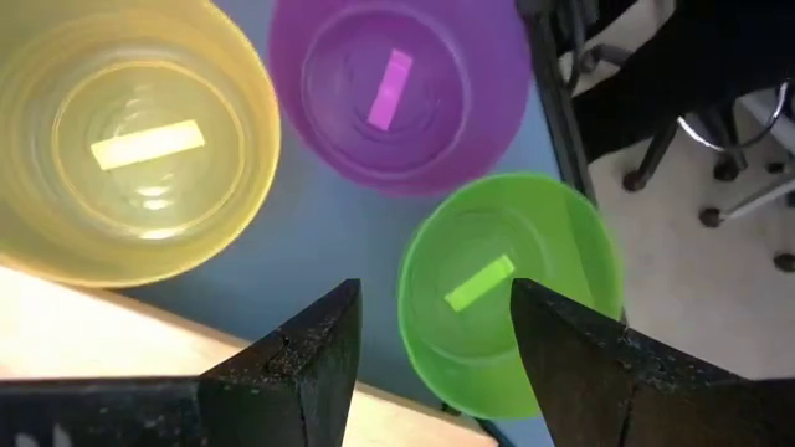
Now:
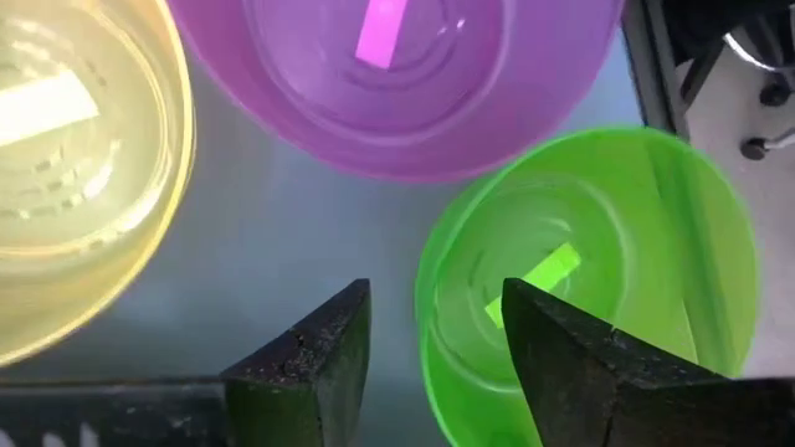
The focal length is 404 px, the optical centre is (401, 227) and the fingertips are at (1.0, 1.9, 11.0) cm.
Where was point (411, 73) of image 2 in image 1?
[404, 134]
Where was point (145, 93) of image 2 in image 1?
[232, 134]
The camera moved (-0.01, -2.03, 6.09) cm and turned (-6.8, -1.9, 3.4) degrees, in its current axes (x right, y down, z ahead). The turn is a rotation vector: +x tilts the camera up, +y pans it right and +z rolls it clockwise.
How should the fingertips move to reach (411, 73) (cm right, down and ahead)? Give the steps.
Same point in image 1: (404, 134)
Lens distortion: small
With the camera's turn undone = (404, 134) rotated by (6.8, 1.9, -3.4) degrees = (411, 81)
Shift in y = 81 − 73 = 8 px, too small to triangulate
Depth by eye ≈ 12.9 cm
Right of the camera = (x − centre x) × depth / focal length = (411 − 401) × 12.9 / 404 = 0.3 cm
Down from the camera = (y − centre y) × depth / focal length = (73 − 227) × 12.9 / 404 = -4.9 cm
Offset = (right, down, depth) − fingertips = (0.3, -4.9, 12.9) − (1.0, 1.9, 11.0) = (-0.7, -6.8, 1.9) cm
If I closed now, would that point be between the fingertips? no
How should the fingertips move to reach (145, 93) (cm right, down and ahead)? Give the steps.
Same point in image 1: (232, 134)
Lens distortion: small
With the camera's turn undone = (232, 134) rotated by (6.8, 1.9, -3.4) degrees = (235, 94)
Shift in x = 235 − 145 = 90 px
Pixels from centre = 235 − 401 = -166 px
Depth = (focal length × move right − pixels from centre × move ahead) / shift = (404 × (-0.01) − (-166) × 6.09) / 90 = (-4.04 − (-1010.94)) / 90 = 1006.9 / 90 = 11.2 cm
Right of the camera = (x − centre x) × depth / focal length = (145 − 401) × 11.2 / 404 = -7.1 cm
Down from the camera = (y − centre y) × depth / focal length = (93 − 227) × 11.2 / 404 = -3.7 cm
Offset = (right, down, depth) − fingertips = (-7.1, -3.7, 11.2) − (1.0, 1.9, 11.0) = (-8.1, -5.6, 0.2) cm
If I closed now, would that point be between the fingertips? no
